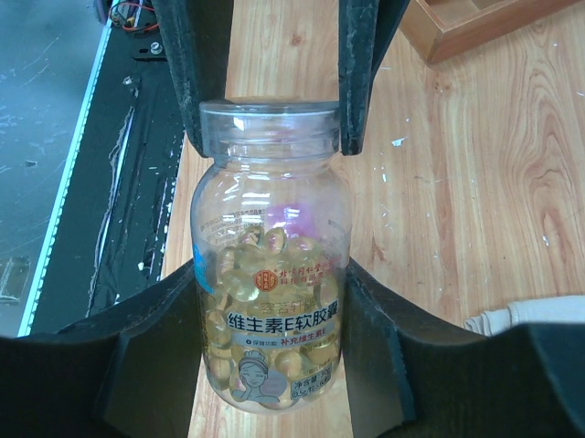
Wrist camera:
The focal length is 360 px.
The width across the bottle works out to 4.6 cm.
